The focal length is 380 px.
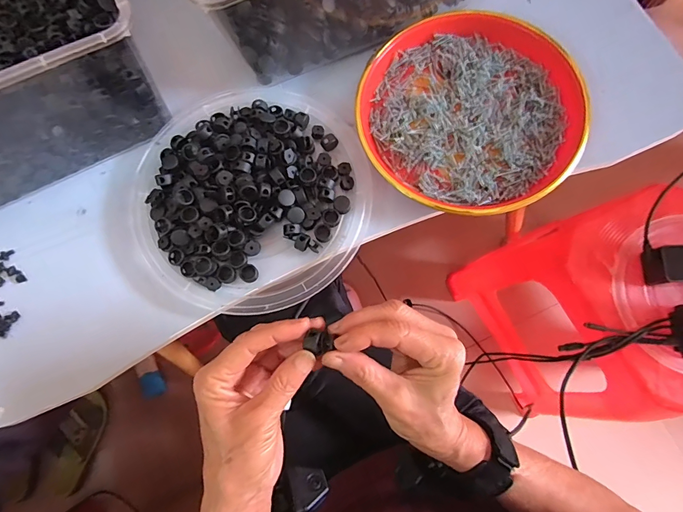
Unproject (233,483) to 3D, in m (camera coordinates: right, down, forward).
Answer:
(-0.066, 0.139, 0.236)

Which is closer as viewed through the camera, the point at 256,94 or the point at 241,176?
the point at 241,176

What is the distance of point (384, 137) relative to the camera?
40.0 centimetres

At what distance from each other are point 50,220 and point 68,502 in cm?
106.4

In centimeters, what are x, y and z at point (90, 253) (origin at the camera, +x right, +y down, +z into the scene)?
(-25.2, -0.3, 38.5)

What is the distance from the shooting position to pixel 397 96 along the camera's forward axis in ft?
1.342

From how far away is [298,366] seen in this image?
0.827 ft

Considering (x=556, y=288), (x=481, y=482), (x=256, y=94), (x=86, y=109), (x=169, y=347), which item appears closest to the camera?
(x=481, y=482)

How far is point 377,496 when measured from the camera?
35.7cm

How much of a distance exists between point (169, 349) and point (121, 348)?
404 mm

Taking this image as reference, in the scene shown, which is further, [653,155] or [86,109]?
[653,155]

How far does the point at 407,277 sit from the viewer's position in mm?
1109

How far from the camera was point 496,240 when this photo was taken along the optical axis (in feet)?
3.323

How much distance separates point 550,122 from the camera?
388 mm

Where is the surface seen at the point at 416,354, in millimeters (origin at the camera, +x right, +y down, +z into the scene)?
(48, 63, 245)

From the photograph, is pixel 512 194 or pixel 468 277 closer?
pixel 512 194

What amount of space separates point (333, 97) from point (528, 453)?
1.237 feet

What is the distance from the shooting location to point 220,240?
0.365 meters

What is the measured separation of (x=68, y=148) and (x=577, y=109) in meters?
0.493

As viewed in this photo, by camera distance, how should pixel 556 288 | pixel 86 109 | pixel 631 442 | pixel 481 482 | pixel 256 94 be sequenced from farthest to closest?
pixel 631 442
pixel 556 288
pixel 256 94
pixel 86 109
pixel 481 482

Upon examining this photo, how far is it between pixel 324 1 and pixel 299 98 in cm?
9.5

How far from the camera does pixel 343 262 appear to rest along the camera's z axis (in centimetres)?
37.1

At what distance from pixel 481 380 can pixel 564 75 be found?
0.852m
